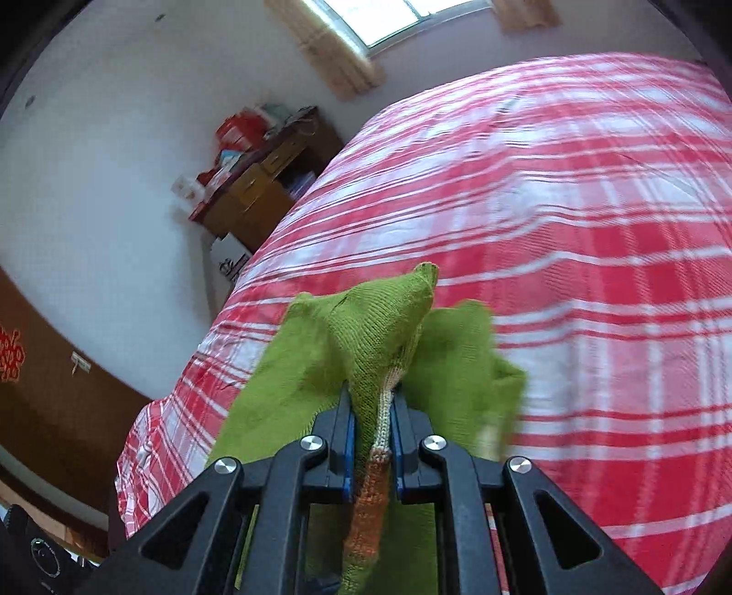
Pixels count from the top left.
What's nearer the camera in this picture, pixel column 147, row 394 or pixel column 490, row 234? Return JSON.

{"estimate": "pixel column 490, row 234"}

Estimate depth: pixel column 385, row 385. Give it in m. Return JSON.

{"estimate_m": 0.105}

What is the distance between the camera and pixel column 501, row 215? Give it in m. Return JSON.

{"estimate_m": 0.201}

Which object, pixel column 536, row 223 or pixel column 169, row 386, has more distance to the camera? Return JSON.

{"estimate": "pixel column 169, row 386"}

How far does the camera sit from pixel column 542, row 223? Give it in m. Return JSON.

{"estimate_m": 0.170}

